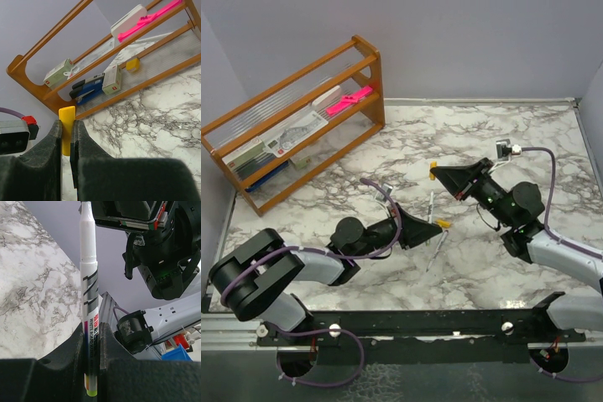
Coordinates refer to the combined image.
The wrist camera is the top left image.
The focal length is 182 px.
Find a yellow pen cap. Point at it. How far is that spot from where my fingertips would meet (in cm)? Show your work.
Where the fingertips would meet: at (69, 124), depth ≈ 14.9 cm
Yellow pen cap: at (67, 116), depth ≈ 13.7 cm
Ahead = object depth - fingertip depth = 13.7 - 14.9 = -1.2 cm
Right of the fingertips ≈ -0.2 cm
Down from the fingertips ≈ -0.7 cm
Straight-line distance = sqrt(ahead^2 + right^2 + down^2) = sqrt((-1.2)^2 + (-0.2)^2 + (-0.7)^2) = 1.4 cm
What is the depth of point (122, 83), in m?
0.624
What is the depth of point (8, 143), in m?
0.230
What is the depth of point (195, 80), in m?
0.426
